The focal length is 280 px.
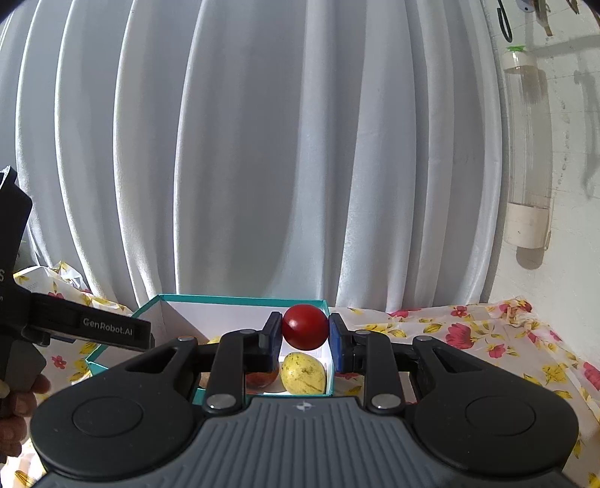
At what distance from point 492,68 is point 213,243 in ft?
2.46

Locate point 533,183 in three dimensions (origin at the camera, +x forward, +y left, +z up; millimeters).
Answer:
(427, -484, 145)

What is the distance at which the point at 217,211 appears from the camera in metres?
0.51

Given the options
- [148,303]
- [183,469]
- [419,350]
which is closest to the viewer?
[183,469]

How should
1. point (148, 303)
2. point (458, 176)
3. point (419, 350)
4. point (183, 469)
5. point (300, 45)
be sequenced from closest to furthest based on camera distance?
1. point (183, 469)
2. point (419, 350)
3. point (148, 303)
4. point (300, 45)
5. point (458, 176)

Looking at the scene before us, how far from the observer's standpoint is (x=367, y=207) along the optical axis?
0.54 metres

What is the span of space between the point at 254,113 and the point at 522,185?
1.896ft

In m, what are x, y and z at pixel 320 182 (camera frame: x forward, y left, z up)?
(0.518, -0.033, 0.133)

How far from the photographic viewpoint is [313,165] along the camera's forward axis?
510 millimetres

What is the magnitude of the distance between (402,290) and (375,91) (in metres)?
0.43

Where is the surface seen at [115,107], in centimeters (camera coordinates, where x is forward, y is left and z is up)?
(38.0, 34.8, 26.9)

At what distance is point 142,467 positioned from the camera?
32mm

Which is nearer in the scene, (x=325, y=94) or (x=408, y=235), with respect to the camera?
(x=325, y=94)

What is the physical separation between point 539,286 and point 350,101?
1.821 ft

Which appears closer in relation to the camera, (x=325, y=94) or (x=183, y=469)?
(x=183, y=469)

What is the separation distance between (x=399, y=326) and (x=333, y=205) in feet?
0.89

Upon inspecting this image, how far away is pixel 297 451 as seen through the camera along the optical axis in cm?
4.2

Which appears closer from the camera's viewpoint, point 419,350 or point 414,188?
point 419,350

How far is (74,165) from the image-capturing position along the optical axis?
1.384 ft

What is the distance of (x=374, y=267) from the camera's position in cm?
57.5

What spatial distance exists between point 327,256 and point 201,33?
516mm

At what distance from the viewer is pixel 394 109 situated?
472mm

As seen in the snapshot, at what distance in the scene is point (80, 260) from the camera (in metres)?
0.52
